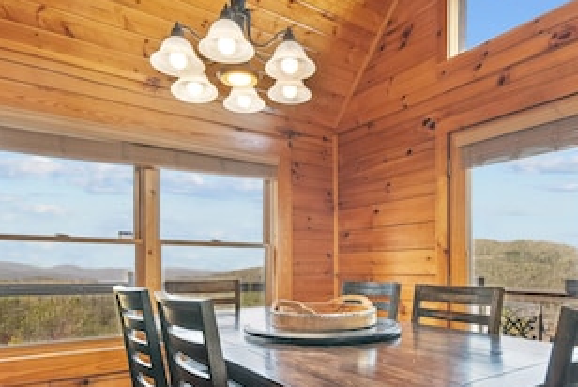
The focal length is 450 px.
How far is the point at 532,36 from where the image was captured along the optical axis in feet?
8.25

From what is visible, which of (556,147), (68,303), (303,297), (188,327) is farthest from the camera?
(303,297)

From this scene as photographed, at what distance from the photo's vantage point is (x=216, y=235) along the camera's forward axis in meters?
3.33

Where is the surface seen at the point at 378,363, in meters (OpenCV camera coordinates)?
(0.26, 0.50, 1.23)

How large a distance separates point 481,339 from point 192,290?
5.04ft

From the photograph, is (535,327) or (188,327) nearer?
(188,327)

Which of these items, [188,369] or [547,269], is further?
[547,269]

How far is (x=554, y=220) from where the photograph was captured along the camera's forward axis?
2.32 m

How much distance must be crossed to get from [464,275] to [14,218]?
268 cm

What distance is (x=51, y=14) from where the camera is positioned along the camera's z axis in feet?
9.05

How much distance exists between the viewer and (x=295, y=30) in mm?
3281

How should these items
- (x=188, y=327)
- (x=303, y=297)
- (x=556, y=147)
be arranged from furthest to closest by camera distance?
(x=303, y=297) → (x=556, y=147) → (x=188, y=327)

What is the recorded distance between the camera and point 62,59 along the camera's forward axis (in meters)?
2.85

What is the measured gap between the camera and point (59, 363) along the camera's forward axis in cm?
255

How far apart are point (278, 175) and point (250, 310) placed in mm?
1337

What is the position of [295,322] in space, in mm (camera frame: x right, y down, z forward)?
(31, 492, 1636)

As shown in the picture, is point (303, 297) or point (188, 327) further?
point (303, 297)

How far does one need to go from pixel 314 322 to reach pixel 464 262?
1501 millimetres

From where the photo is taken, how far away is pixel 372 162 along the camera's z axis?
350cm

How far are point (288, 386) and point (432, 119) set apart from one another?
2.44 meters

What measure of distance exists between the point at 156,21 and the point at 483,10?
1.98 meters

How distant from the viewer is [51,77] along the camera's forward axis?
282 cm

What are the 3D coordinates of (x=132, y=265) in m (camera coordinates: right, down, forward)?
(-1.00, 0.50, 2.98)
